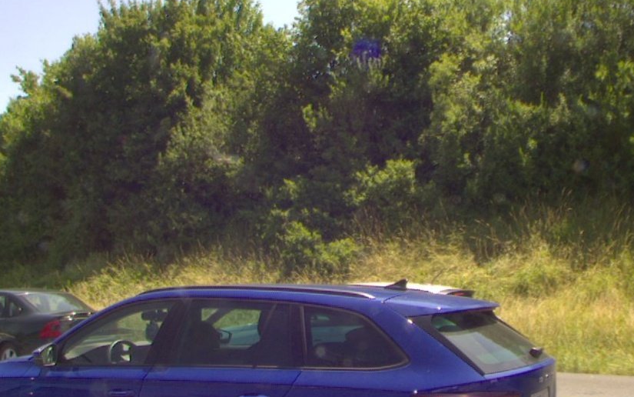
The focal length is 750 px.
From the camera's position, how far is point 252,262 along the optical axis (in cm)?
2316

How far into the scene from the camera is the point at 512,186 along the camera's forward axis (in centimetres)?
2139

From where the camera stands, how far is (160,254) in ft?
84.6

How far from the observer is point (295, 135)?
28539 millimetres

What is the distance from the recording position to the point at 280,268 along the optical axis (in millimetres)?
22655

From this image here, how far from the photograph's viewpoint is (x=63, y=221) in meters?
29.5

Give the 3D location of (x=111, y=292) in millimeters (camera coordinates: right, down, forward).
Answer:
(-6519, 2860, 23535)

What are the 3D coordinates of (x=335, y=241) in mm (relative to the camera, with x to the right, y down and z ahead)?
(560, 1263, 22981)

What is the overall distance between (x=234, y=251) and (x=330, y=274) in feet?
14.5

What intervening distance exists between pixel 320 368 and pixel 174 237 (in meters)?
22.4

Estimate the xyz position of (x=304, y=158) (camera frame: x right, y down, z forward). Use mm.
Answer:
(-446, -1354, 27543)

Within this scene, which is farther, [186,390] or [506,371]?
[186,390]

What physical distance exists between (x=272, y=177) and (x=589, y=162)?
10.7m

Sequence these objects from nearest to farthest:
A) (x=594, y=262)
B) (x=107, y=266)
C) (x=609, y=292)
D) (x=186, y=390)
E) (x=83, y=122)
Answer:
(x=186, y=390) → (x=609, y=292) → (x=594, y=262) → (x=107, y=266) → (x=83, y=122)

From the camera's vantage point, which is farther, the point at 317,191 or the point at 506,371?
the point at 317,191

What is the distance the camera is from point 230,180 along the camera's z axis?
26.8 meters

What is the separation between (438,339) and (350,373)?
47 cm

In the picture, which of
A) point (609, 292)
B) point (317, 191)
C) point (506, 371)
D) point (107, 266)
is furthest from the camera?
point (107, 266)

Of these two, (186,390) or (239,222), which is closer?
(186,390)

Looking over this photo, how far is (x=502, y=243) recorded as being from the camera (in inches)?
793

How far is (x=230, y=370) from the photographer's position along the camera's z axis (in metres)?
4.11

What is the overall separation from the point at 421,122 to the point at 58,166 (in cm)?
1384

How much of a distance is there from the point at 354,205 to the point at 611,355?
36.6 feet
